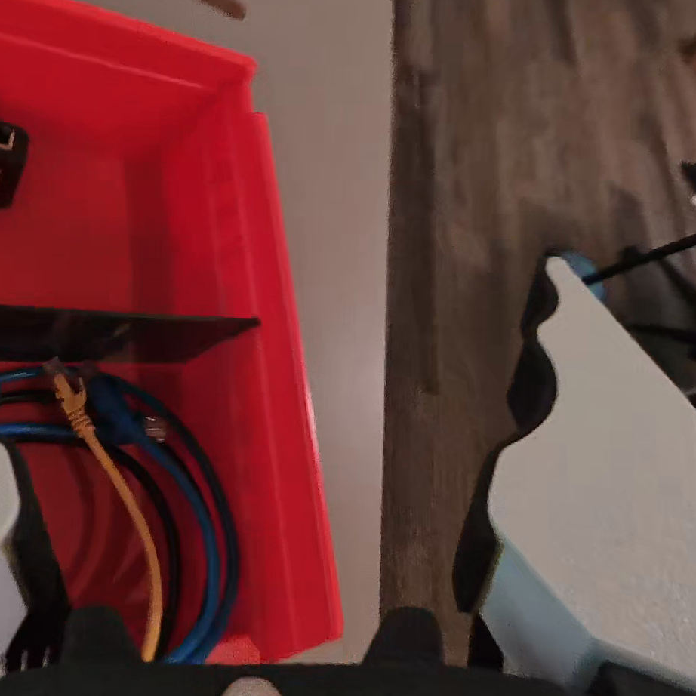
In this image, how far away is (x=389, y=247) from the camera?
1494 millimetres

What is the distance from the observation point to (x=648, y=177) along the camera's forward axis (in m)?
2.459

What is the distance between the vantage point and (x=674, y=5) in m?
3.359

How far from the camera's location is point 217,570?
26.8 cm

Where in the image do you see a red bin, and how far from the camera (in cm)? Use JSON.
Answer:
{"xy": [223, 275], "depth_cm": 31.8}

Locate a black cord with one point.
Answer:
(168, 518)

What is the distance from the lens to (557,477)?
0.269 ft

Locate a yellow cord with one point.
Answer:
[117, 472]

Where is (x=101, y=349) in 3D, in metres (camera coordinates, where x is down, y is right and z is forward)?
(-0.001, -0.125, 0.288)

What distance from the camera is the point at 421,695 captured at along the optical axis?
0.056m

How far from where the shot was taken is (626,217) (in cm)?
223.9

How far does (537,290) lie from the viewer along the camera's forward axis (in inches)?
4.85

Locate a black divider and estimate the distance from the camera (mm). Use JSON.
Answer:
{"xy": [160, 334], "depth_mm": 280}

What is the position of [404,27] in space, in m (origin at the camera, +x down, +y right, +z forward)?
(-0.990, 0.155, 1.824)
